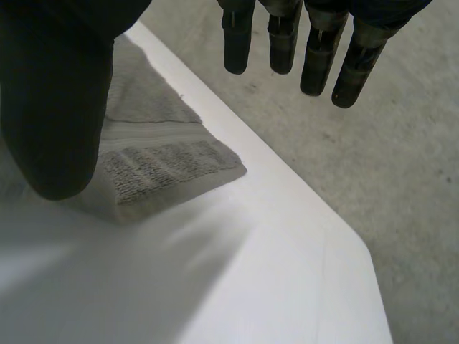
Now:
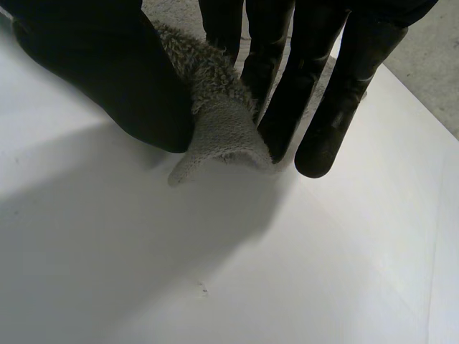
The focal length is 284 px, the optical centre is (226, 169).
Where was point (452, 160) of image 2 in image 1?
[334, 239]
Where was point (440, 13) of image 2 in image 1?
[309, 112]
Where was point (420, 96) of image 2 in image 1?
[305, 178]
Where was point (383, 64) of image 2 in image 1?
[272, 150]
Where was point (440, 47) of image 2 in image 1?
[313, 138]
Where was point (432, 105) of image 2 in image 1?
[315, 186]
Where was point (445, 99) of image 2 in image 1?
[324, 181]
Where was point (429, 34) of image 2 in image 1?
[304, 127]
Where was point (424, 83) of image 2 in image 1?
[306, 167]
